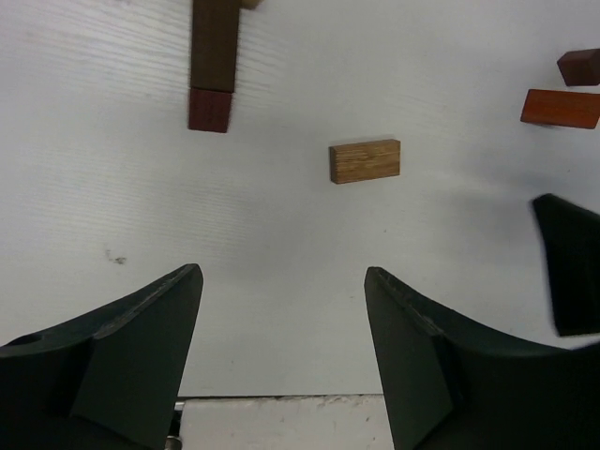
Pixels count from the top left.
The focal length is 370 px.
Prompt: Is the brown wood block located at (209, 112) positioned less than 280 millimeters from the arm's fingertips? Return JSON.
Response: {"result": true}

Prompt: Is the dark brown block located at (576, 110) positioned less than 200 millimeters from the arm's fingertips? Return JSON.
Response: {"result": false}

